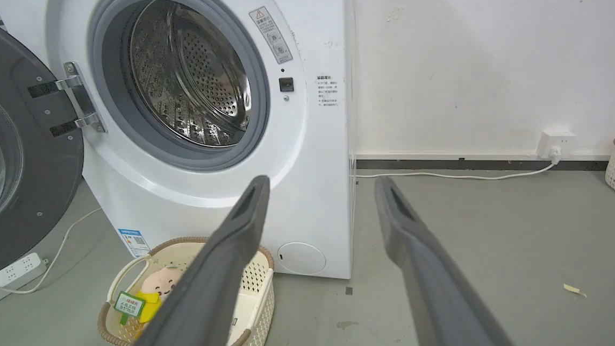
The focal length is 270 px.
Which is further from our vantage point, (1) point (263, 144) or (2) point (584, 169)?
(2) point (584, 169)

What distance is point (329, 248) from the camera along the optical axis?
57.1cm

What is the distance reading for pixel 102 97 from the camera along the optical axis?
1.631ft

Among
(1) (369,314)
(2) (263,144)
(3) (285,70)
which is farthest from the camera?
(1) (369,314)

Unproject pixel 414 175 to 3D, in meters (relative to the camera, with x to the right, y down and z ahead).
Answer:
(0.407, 0.007, 0.999)

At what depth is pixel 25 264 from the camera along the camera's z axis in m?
0.772

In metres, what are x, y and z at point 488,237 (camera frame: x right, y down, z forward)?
(0.501, 0.177, 0.710)

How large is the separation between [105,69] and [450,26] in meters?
0.873

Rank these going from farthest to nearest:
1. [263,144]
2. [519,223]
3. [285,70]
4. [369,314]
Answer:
[519,223], [369,314], [263,144], [285,70]

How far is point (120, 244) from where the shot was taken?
0.852 meters

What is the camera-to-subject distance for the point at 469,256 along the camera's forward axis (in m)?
0.668

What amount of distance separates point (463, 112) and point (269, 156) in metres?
0.727

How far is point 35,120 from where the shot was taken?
0.440 m

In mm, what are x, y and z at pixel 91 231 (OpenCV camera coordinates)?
(-762, 204, 925)

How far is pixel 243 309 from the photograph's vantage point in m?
0.616

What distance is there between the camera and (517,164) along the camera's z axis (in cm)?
91.4

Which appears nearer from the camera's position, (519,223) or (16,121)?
(16,121)

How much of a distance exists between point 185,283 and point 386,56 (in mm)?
900

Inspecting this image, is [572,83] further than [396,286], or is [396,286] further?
[572,83]

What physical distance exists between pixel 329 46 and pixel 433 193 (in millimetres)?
715

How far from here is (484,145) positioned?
0.911m

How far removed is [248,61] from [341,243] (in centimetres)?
39.0

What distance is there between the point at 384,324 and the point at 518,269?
368 mm
